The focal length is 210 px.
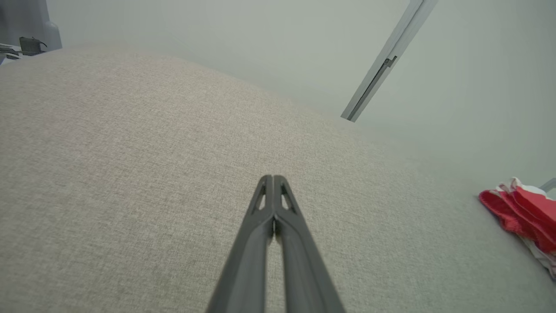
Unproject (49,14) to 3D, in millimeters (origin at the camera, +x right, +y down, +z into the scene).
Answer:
(-612, -373, 533)

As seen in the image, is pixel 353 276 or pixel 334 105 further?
pixel 334 105

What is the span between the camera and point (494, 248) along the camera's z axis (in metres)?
0.254

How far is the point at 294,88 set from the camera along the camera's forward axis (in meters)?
0.564

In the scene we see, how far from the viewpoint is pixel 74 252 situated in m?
0.119

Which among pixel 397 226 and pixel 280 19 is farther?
pixel 280 19

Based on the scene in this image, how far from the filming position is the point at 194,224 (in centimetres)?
15.2

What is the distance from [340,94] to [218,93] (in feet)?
1.212

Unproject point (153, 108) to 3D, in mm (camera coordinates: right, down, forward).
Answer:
(-129, -46, 224)

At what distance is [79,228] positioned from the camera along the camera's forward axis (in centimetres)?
12.8

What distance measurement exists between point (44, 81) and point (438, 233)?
17.70 inches

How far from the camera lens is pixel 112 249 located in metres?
0.127

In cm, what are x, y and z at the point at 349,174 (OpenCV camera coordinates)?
(8.6, 2.7, 24.9)

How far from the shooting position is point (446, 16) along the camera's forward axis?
17.17 inches

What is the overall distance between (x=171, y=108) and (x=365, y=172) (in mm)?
237

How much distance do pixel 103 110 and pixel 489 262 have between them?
1.467 feet

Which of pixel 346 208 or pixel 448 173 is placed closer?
pixel 346 208

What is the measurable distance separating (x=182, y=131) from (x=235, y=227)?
112 millimetres

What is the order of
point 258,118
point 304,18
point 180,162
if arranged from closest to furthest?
point 180,162 < point 258,118 < point 304,18

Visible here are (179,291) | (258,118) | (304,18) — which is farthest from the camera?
(304,18)

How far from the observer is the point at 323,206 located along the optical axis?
0.203m

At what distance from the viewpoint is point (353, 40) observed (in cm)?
48.2

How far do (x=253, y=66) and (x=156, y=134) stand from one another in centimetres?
40.6
